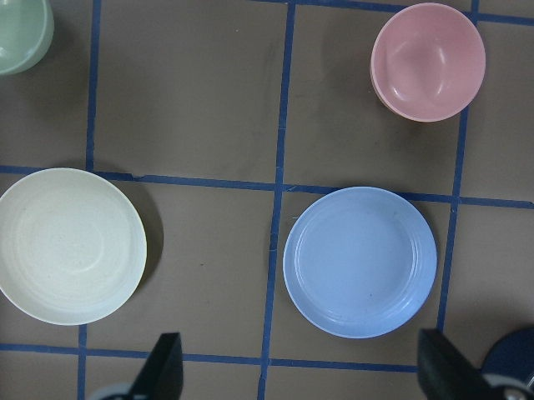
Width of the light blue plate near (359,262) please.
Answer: approx. 20.2cm
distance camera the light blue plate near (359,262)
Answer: approx. 52.3cm
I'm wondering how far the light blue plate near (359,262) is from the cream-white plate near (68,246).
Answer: approx. 38.2cm
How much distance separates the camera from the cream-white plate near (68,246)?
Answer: approx. 50.3cm
